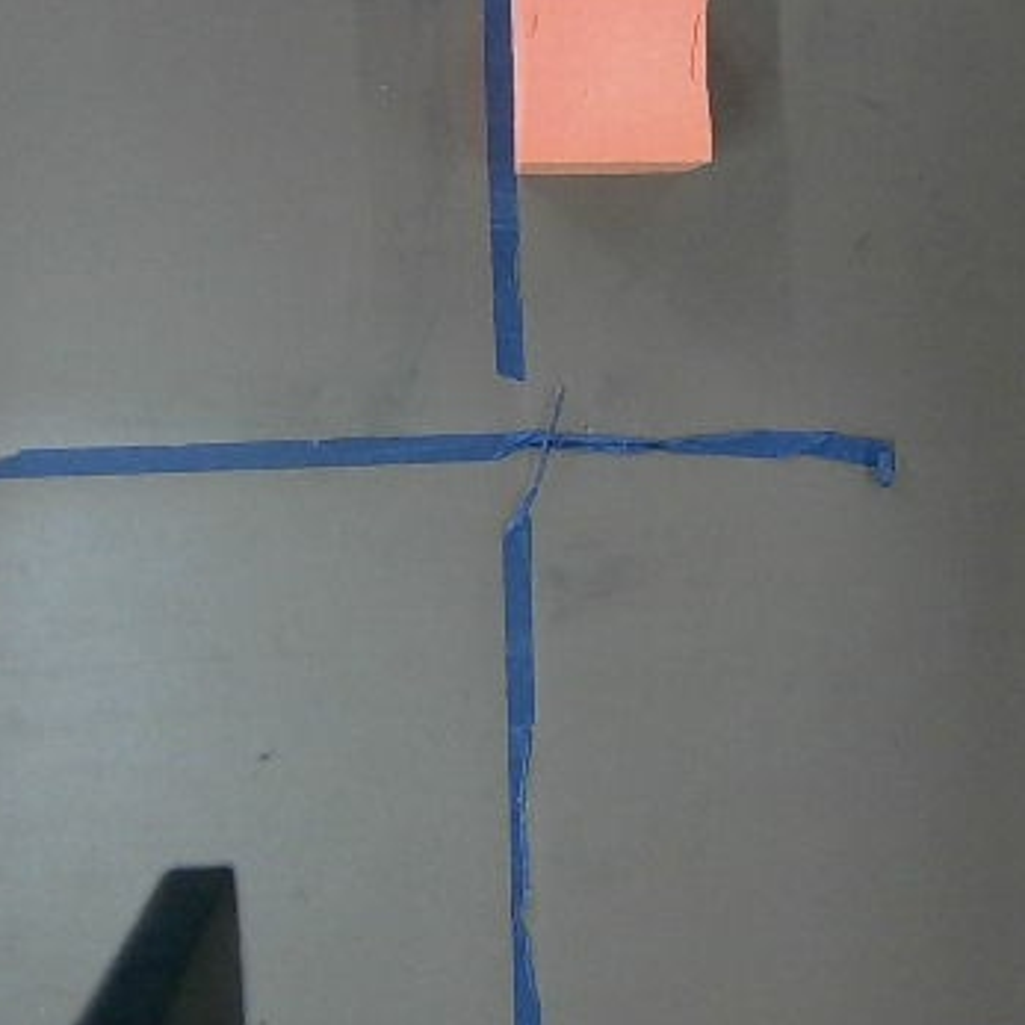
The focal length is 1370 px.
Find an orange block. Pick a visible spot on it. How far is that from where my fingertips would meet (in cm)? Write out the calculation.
Where the fingertips would meet: pixel (648, 891), depth ≈ 16.0 cm
Orange block: pixel (609, 25), depth ≈ 41.9 cm
Ahead = object depth − fingertip depth = 41.9 − 16.0 = 25.9 cm
Right of the fingertips ≈ 0.8 cm
Down from the fingertips ≈ -17.2 cm
Distance = √(ahead² + right² + down²) = √(25.9² + 0.8² + (-17.2)²) = 31.1 cm
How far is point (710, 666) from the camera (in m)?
0.495
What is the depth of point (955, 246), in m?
0.482
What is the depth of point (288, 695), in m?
0.493
